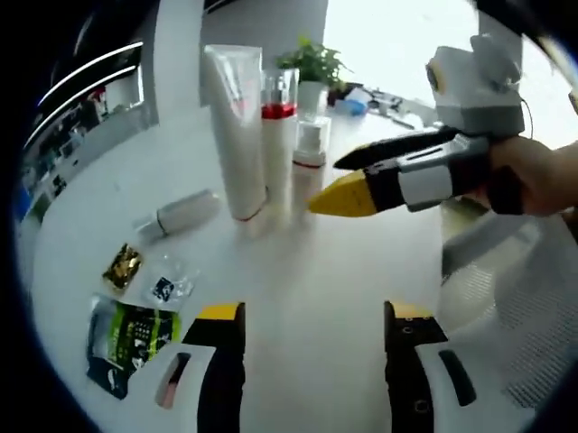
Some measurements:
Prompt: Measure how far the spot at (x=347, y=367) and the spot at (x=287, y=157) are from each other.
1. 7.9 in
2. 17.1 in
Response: 1

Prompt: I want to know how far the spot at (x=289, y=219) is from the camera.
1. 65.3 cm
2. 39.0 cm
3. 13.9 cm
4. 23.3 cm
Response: 4

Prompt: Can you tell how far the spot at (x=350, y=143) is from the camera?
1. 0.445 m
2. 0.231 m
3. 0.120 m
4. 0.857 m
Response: 1

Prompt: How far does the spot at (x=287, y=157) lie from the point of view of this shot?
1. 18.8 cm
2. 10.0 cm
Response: 1

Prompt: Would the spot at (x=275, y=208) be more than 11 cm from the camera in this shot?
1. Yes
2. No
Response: 1

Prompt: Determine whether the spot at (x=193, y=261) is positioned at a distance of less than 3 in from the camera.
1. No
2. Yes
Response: 1

